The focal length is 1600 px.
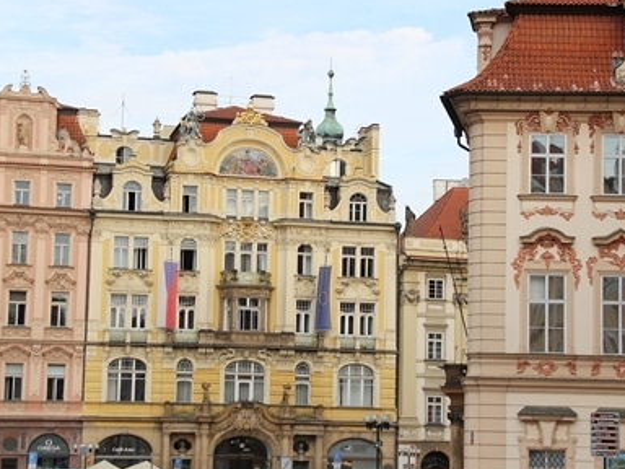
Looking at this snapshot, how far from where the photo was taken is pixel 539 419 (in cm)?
3972

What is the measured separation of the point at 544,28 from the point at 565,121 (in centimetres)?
257

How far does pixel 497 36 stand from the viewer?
4463 cm

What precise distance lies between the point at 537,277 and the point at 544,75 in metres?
5.21

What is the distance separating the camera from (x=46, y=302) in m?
78.4

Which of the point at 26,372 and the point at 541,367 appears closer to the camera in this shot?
the point at 541,367

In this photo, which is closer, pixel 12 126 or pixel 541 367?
pixel 541 367

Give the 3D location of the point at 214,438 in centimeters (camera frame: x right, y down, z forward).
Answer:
(-483, 1003, 7880)

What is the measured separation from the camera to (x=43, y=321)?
78.3m

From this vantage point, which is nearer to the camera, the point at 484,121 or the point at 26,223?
the point at 484,121

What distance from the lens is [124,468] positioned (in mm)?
77469

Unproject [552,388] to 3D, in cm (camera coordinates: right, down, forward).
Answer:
(600, 385, 3994)

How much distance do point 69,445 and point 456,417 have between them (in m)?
34.3

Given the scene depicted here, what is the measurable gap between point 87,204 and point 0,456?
42.7ft

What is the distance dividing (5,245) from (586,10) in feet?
142

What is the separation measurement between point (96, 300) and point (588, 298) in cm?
4260

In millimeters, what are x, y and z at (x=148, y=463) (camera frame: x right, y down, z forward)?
(-7531, 10532, 73996)

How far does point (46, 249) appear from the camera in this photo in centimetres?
7882

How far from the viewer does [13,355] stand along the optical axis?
255 feet

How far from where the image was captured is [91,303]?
78980 millimetres

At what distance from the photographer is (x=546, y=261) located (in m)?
40.5
